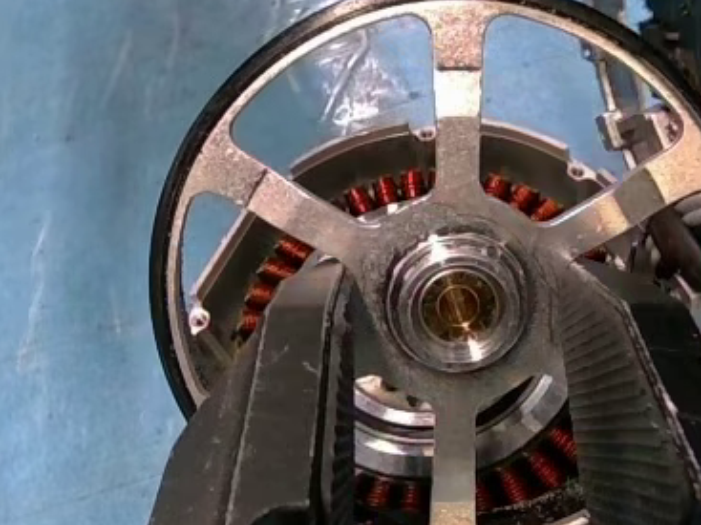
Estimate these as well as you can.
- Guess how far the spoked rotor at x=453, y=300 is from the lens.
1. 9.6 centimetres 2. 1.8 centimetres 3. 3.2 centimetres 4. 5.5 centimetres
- 1
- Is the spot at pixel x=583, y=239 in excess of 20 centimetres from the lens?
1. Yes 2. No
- 2
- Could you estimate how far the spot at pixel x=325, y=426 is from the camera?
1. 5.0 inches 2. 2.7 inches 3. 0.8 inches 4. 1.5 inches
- 2
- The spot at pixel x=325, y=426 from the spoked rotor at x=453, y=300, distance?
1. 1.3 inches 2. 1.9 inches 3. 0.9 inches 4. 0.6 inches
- 1
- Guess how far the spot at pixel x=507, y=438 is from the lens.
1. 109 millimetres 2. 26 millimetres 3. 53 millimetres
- 1
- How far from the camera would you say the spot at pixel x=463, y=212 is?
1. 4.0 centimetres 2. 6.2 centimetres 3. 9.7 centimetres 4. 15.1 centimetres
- 3
